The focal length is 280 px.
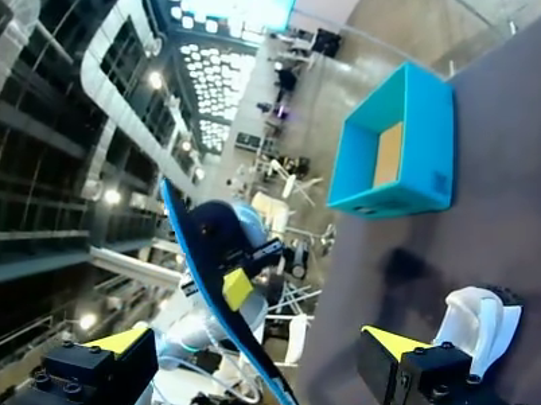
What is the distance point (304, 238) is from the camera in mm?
3806

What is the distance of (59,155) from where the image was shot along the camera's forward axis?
458.3cm

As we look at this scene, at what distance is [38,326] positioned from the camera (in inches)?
164.58

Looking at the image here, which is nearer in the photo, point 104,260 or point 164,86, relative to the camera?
point 104,260

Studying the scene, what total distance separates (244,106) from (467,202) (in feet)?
23.910

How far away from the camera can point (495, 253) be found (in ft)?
1.123

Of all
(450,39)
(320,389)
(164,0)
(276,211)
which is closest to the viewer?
(320,389)

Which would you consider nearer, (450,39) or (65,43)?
(450,39)

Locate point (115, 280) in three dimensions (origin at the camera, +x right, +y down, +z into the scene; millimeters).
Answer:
(-4196, 2040, 6622)

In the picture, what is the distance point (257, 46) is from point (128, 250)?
644.5cm

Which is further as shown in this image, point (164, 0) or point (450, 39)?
point (164, 0)

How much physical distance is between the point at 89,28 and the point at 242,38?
3854mm

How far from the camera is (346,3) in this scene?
4542 mm

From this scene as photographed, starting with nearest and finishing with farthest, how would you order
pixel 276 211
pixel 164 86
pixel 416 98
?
pixel 416 98, pixel 276 211, pixel 164 86

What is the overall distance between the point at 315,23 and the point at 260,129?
3144 millimetres

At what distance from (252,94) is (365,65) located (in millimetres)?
4078

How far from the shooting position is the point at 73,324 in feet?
17.178

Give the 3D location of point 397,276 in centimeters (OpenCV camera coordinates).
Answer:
(29.8, 16.6, 59.8)

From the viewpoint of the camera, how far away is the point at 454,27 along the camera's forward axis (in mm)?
1597

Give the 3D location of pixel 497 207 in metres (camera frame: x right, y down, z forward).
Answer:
(0.381, -0.002, 0.364)

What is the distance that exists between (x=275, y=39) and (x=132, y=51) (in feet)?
11.788

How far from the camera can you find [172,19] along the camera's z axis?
596.7 cm

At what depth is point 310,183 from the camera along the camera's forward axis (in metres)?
4.411
